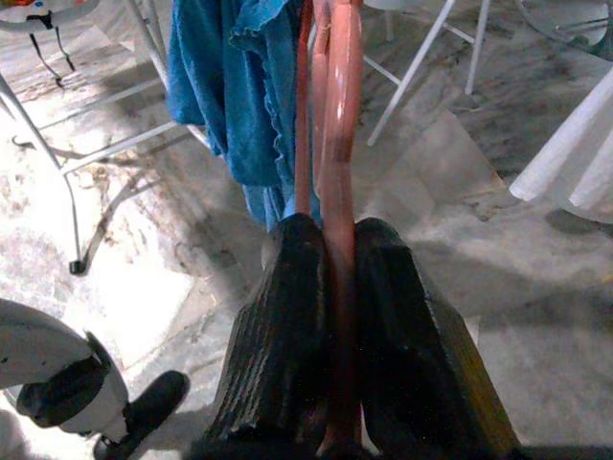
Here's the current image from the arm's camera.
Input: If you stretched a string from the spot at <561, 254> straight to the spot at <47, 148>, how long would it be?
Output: They're about 1230 mm apart.
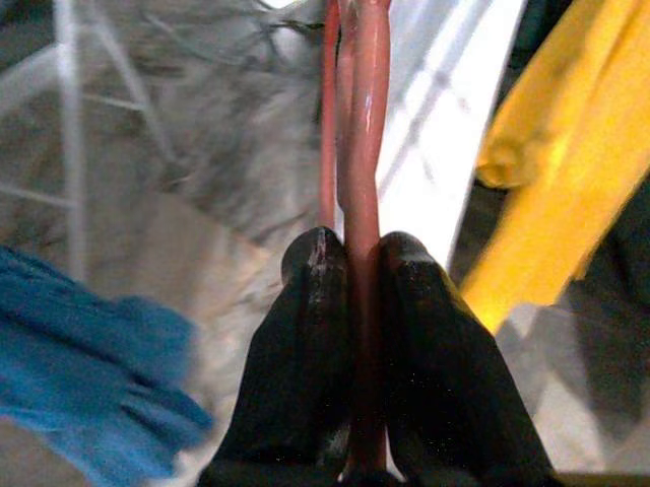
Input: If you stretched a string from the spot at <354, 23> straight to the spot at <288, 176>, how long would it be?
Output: They're about 928 mm apart.
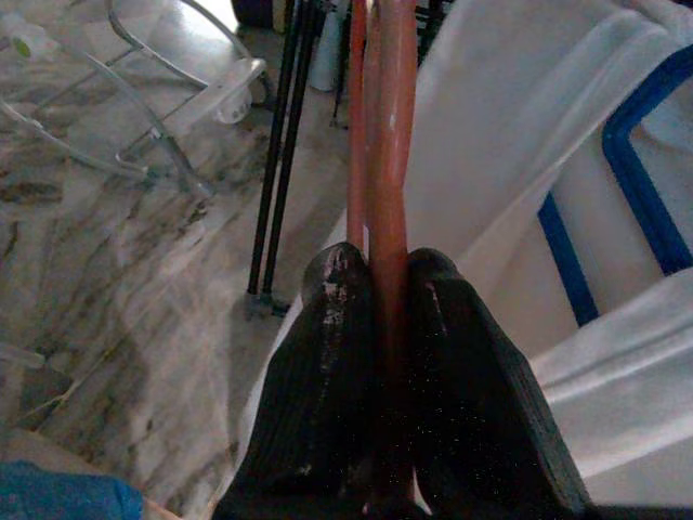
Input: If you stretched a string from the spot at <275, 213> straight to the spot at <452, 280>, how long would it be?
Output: They're about 656 mm apart.
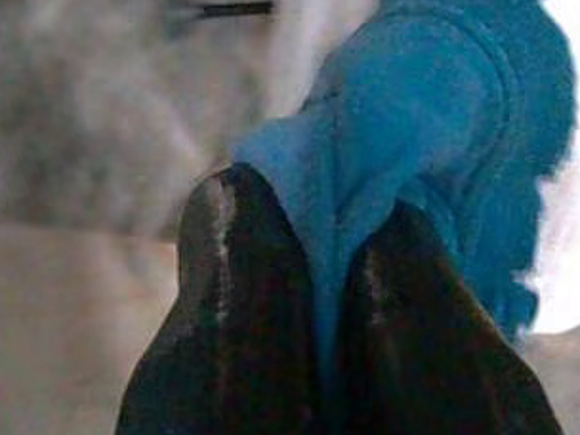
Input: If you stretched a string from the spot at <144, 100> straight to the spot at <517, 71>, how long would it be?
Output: They're about 913 mm apart.
